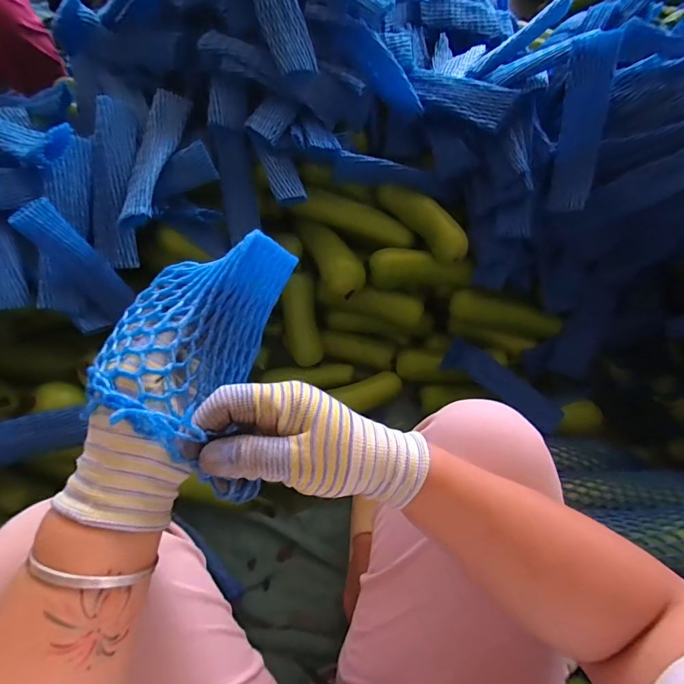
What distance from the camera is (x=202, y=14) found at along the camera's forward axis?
58.0cm

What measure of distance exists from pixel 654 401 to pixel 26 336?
99.3 centimetres

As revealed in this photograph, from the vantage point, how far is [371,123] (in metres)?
0.677

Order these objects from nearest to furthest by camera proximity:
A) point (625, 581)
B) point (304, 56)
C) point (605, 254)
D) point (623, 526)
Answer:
point (625, 581), point (623, 526), point (304, 56), point (605, 254)

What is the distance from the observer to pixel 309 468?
0.742ft

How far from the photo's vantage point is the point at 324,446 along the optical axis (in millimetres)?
230

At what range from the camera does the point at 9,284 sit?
505mm

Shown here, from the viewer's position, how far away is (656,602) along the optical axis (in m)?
0.237

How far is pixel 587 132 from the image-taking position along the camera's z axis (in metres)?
0.567

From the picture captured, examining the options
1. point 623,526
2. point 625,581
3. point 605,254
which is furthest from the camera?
point 605,254

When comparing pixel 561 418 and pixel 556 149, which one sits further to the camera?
pixel 561 418

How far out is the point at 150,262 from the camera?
62.3 cm

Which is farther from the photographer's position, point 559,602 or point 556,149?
point 556,149

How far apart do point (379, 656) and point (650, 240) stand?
0.652 m

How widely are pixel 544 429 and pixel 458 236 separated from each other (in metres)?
0.351

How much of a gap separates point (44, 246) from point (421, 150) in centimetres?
56.5

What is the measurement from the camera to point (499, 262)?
2.130 feet

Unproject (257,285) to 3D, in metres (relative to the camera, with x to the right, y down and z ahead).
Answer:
(-0.058, -0.039, 0.271)

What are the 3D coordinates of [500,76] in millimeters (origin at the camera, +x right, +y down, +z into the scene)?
(242, -405, 601)

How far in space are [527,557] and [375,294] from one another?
0.499 meters

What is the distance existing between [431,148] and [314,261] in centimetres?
26.7

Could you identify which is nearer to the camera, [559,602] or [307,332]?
[559,602]

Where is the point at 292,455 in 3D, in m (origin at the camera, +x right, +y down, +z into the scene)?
(-0.028, 0.065, 0.226)
